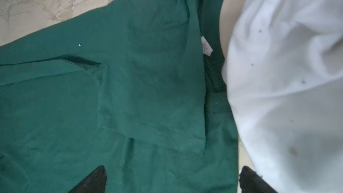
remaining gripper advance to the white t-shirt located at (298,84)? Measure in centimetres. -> 4.1 centimetres
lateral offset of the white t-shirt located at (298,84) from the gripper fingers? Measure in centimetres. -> 10.2 centimetres right
